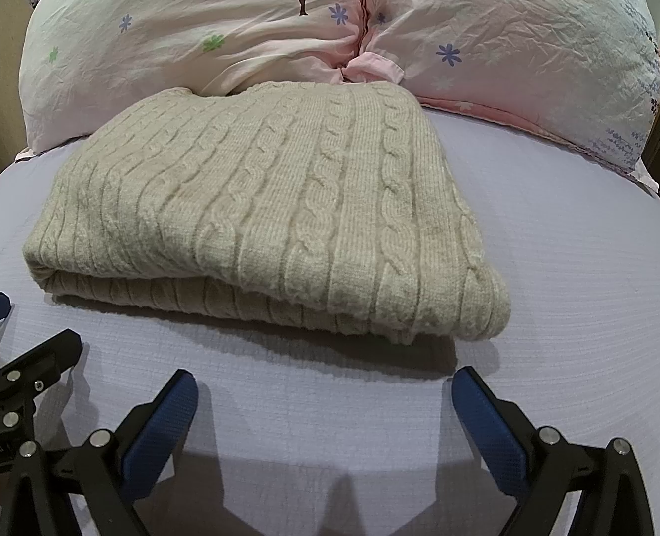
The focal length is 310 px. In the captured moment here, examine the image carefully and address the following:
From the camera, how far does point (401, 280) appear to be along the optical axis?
0.086 m

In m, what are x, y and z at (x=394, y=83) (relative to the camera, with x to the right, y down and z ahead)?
(0.072, -0.210, 0.295)

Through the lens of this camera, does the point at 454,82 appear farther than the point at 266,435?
Yes

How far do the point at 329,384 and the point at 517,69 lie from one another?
1.220 feet

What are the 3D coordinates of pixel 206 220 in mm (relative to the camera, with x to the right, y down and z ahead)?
(-39, -16, 93)

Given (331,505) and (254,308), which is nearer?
(331,505)

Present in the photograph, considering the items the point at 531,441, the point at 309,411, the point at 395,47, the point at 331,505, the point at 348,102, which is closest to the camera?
the point at 531,441

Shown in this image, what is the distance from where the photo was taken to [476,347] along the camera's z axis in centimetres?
12.4

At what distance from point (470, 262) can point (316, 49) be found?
32.2 centimetres

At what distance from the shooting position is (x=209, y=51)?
264mm

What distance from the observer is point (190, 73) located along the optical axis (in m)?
0.277

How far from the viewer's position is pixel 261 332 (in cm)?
12.5

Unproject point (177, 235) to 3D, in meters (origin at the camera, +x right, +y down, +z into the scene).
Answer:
(-0.050, -0.011, 0.092)

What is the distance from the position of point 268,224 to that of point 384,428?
84 mm

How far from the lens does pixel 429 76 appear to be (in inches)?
11.36

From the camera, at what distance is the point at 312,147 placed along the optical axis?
0.128 m

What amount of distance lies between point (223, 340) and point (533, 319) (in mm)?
154

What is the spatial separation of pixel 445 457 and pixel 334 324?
0.224 ft

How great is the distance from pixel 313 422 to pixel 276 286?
5.4 cm

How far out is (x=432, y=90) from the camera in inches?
11.92

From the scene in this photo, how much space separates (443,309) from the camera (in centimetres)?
8.5

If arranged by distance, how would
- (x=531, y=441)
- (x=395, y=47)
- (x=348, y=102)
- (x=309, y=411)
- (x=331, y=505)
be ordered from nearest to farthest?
(x=531, y=441)
(x=331, y=505)
(x=309, y=411)
(x=348, y=102)
(x=395, y=47)

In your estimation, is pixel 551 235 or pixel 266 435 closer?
pixel 266 435
